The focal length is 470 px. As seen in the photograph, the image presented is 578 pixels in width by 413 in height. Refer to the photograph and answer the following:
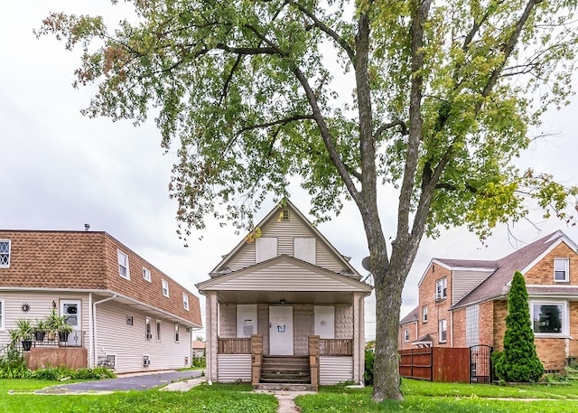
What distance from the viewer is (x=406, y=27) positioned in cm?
1123

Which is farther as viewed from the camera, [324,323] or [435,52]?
[324,323]

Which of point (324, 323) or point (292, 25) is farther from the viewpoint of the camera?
point (324, 323)

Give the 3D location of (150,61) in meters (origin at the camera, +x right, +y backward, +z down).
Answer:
(-3.25, -11.07, -3.40)

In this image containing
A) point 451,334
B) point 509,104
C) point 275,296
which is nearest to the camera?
point 509,104

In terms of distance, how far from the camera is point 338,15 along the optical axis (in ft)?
40.2

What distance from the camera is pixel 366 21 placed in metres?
11.1

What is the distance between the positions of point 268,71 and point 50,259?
12381mm

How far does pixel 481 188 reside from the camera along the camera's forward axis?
11.4 m

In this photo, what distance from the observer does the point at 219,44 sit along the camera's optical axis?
11266 millimetres

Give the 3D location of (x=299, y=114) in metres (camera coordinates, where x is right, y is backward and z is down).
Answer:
(0.29, -13.08, -2.55)

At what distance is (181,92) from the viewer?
1279cm

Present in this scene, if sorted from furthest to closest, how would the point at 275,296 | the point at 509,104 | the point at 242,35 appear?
the point at 275,296 > the point at 242,35 > the point at 509,104

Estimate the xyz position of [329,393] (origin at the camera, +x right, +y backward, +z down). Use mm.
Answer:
(1036, -12188, 4819)

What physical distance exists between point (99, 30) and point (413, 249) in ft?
28.7

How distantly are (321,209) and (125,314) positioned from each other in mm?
12460

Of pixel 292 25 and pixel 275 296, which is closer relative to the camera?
pixel 292 25

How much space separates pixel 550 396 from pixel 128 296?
15.8 meters

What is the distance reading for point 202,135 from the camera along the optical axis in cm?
1237

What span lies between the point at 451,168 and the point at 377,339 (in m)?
4.61

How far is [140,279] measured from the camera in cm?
2302

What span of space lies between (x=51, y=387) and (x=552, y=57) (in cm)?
1515

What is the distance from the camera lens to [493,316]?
2014 centimetres
